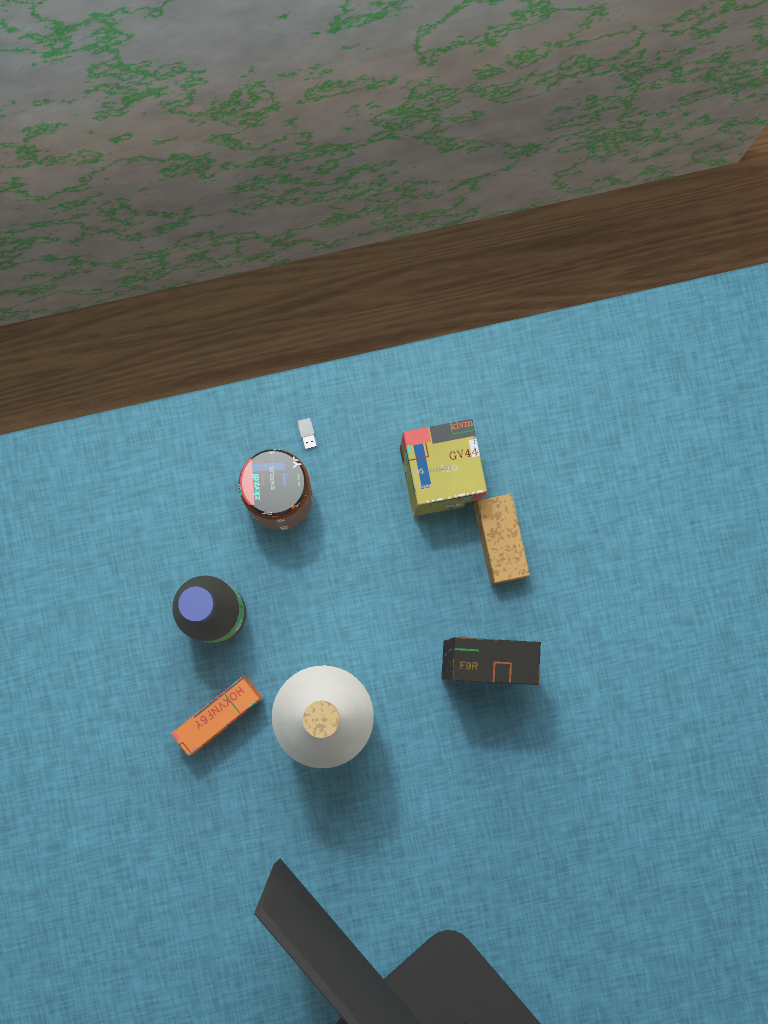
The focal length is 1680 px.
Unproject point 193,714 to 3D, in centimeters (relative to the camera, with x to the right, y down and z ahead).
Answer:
(-19.0, 20.2, 167.9)

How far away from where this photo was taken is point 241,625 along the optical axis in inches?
65.25

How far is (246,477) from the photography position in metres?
1.559

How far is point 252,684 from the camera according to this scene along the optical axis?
167.6cm

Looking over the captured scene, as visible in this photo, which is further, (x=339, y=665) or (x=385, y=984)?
(x=339, y=665)

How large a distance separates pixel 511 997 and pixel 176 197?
991 millimetres

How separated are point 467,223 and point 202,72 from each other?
2.837 ft

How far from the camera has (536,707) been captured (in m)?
1.686

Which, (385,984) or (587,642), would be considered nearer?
(385,984)

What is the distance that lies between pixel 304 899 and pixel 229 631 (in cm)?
25.5

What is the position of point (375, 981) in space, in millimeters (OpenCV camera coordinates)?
(-8, 424, 1520)

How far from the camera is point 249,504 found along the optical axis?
5.112ft

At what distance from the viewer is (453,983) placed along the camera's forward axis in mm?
1649

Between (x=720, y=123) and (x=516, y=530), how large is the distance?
0.845 metres

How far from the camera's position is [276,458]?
1.561 metres

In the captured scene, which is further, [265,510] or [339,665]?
[339,665]

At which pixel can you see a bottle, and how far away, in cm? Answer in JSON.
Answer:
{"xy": [322, 716], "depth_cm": 137.2}

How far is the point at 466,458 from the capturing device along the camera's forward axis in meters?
1.588

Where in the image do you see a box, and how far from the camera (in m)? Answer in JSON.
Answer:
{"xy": [501, 539], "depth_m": 1.648}
